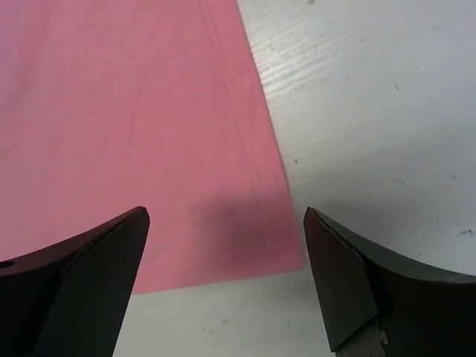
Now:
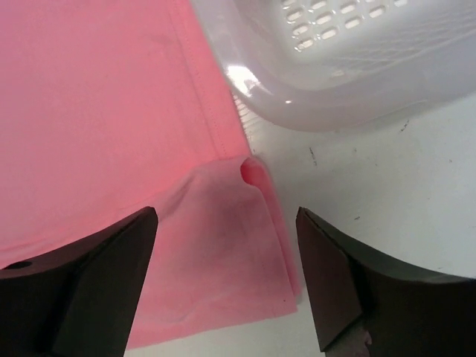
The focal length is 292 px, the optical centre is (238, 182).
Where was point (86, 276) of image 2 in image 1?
on the gripper
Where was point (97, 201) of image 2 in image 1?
out of view
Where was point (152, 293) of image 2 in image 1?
[99, 76]
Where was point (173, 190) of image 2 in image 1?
out of view
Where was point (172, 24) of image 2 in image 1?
out of view
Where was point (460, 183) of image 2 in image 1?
out of view
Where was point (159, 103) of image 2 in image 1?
out of view
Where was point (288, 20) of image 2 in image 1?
out of view
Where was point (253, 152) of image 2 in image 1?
out of view
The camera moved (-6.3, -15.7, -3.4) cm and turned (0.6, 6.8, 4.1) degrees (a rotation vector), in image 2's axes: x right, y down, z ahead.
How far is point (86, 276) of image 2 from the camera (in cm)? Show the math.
Match in image 1: it moves with the camera, so can't triangulate
Depth by eye: about 8.1 cm
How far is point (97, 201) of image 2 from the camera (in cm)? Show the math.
Match in image 1: out of view, so can't triangulate
Depth by eye: about 22.2 cm
